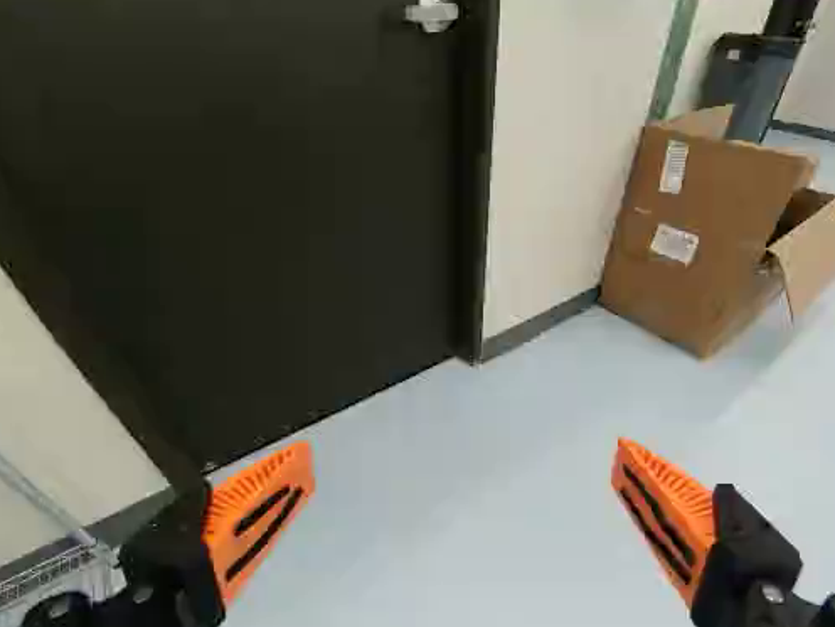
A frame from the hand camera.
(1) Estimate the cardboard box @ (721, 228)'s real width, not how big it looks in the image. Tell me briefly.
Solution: I'd estimate 0.72 metres.
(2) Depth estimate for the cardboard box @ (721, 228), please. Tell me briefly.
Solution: Estimated at 1.21 metres.
